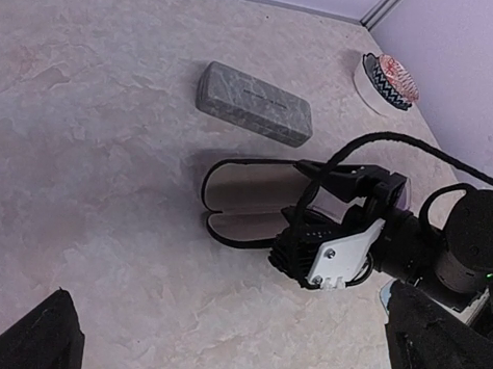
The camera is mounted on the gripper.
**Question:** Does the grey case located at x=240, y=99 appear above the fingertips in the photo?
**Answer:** Yes.

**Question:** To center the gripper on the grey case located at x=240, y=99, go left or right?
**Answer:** Right.

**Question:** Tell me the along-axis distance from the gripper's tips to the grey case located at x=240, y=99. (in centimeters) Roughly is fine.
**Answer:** About 37 centimeters.

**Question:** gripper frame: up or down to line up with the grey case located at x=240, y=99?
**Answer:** Down.

